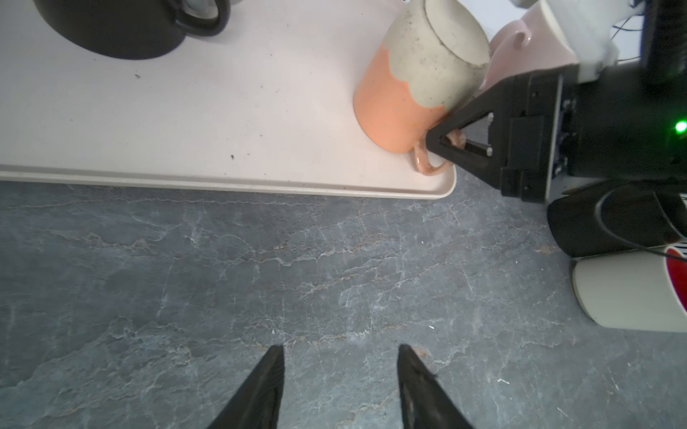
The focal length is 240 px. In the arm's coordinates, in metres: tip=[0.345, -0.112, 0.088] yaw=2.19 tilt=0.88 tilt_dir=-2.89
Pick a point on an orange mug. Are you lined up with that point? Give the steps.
Orange mug: at (419, 81)
Where the gripper would land if lowered straight down: (291, 336)
Error right in the image ≈ 0.072 m
Error up in the image ≈ 0.171 m
Image right, in the arm's axes = (cos(yaw), sin(yaw)) = (cos(2.19), sin(2.19)) = (-0.580, 0.814)
Image up, in the arm's axes = (-sin(yaw), cos(yaw)) = (-0.814, -0.580)
Move = error right × image right + error up × image up = 0.072 × (-0.580, 0.814) + 0.171 × (-0.814, -0.580) = (-0.181, -0.041) m
Target = tip + move = (0.345, -0.112) + (-0.181, -0.041) = (0.164, -0.153) m
Distance to move = √((-0.181)² + (-0.041)²) = 0.186 m
Lined up (within 0.02 m)? 0.186 ≥ 0.02, so no
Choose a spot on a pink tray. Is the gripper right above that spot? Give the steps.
Pink tray: at (149, 129)
Where the gripper would land if lowered straight down: (291, 336)
Error right in the image ≈ -0.108 m
Error up in the image ≈ 0.127 m
Image right, in the arm's axes = (cos(yaw), sin(yaw)) = (cos(2.19), sin(2.19)) = (-0.580, 0.814)
Image up, in the arm's axes = (-sin(yaw), cos(yaw)) = (-0.814, -0.580)
Move = error right × image right + error up × image up = -0.108 × (-0.580, 0.814) + 0.127 × (-0.814, -0.580) = (-0.041, -0.162) m
Target = tip + move = (0.345, -0.112) + (-0.041, -0.162) = (0.304, -0.274) m
Distance to move = √((-0.041)² + (-0.162)²) = 0.167 m
Lined up (within 0.02 m)? 0.167 ≥ 0.02, so no
